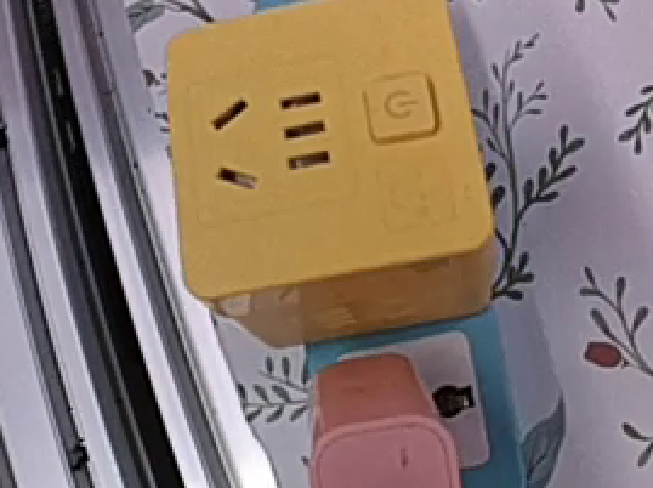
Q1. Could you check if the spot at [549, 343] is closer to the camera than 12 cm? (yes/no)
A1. no

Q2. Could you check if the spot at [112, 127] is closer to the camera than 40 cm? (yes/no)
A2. yes

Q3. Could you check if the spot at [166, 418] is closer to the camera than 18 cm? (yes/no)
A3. no

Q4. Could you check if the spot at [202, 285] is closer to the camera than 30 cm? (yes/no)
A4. yes

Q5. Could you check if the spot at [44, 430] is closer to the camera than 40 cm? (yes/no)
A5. yes

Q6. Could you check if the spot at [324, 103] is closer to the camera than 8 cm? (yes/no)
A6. no

